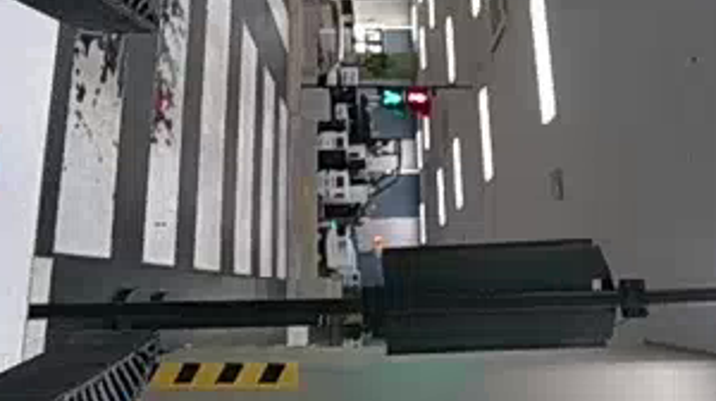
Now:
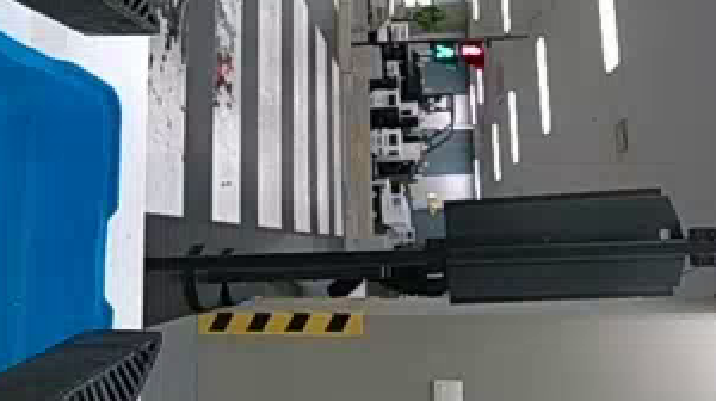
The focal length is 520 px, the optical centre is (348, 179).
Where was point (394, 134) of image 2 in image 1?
[342, 177]
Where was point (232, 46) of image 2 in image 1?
[174, 82]
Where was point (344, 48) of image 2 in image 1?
[293, 89]
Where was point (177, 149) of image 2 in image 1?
[108, 186]
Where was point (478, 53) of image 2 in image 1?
[424, 101]
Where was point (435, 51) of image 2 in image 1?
[383, 97]
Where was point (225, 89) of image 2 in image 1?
[164, 125]
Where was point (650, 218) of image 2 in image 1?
[583, 268]
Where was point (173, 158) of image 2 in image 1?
[101, 196]
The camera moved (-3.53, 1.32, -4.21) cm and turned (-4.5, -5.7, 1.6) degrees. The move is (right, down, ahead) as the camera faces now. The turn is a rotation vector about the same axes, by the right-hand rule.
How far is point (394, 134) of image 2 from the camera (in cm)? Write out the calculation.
In image 1: (342, 177)
Lens distortion: small
Without the rotation = (342, 177) rotated by (4.5, 5.7, -1.6) degrees = (393, 135)
Parallax in x = 393 − 394 = -1 px, too small to triangulate
Estimated depth ≈ 755.5 cm
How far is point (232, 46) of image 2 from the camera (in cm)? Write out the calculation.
In image 1: (174, 82)
Lens distortion: small
Without the rotation = (174, 82) rotated by (4.5, 5.7, -1.6) degrees = (224, 47)
Parallax in x = 224 − 232 = -8 px, too small to triangulate
Estimated depth ≈ 311.4 cm
